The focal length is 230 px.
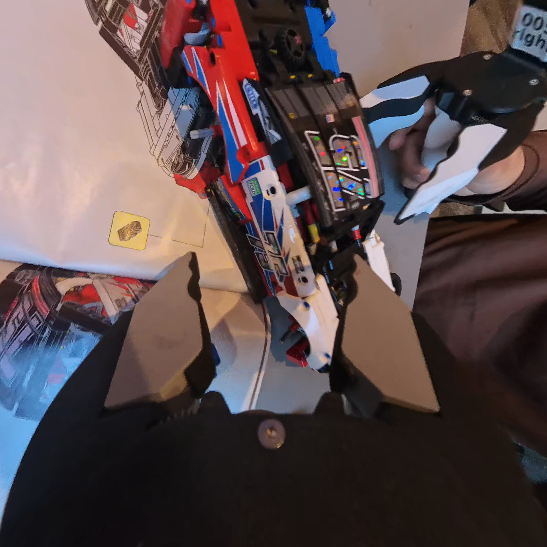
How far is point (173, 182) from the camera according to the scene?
0.152 m

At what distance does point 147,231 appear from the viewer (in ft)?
0.469

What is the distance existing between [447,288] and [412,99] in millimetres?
312

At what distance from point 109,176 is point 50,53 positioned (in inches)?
2.48

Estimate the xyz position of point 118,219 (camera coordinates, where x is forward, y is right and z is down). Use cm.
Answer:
(13.6, -9.2, -3.2)

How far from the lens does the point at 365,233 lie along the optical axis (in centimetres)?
19.8

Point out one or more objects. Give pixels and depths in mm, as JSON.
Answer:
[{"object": "lego race car", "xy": [266, 183], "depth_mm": 145}, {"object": "open instruction booklet", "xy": [74, 148], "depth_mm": 124}]

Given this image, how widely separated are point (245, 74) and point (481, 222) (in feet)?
1.575

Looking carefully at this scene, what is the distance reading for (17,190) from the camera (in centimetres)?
11.2

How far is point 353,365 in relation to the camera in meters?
0.068

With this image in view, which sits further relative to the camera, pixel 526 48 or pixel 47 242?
pixel 526 48

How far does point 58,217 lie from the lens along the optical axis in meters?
0.121

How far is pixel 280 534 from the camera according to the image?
0.038 m

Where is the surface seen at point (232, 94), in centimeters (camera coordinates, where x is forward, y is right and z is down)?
(12.6, -2.2, -9.8)

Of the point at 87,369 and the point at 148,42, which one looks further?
the point at 148,42

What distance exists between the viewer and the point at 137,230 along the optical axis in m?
0.140

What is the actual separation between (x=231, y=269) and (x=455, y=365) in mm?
140

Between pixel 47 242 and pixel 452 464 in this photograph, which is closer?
pixel 452 464
